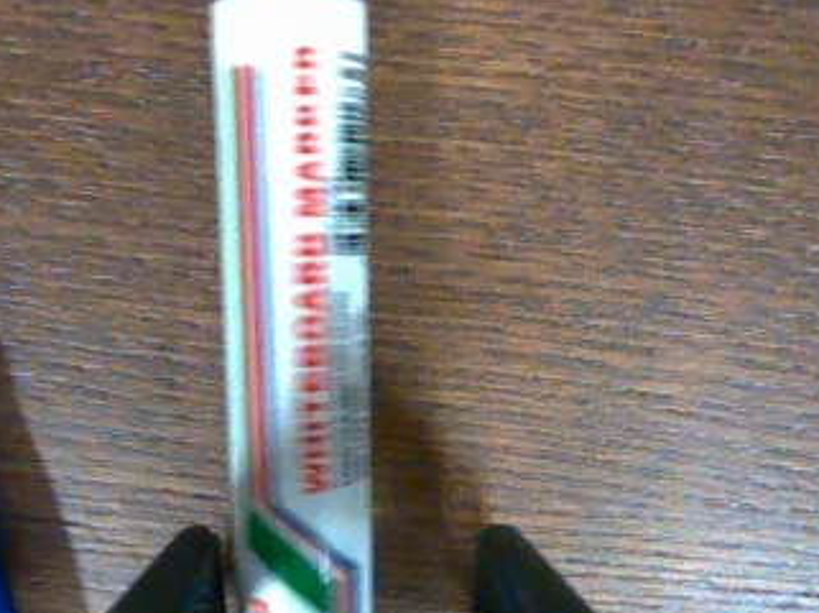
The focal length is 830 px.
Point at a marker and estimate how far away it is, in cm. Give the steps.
Pixel: (287, 14)
Opposite edges: (225, 321), (366, 320)
Span in pixels = sqrt((366 - 225)**2 + (321 - 320)**2) = 141 px
Real span ~ 1.4 cm
Distance = focal length * real span / span in pixels = 830 * 1.4 / 141 = 8.2 cm
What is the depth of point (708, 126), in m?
0.095
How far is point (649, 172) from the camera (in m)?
0.095
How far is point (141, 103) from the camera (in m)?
0.099
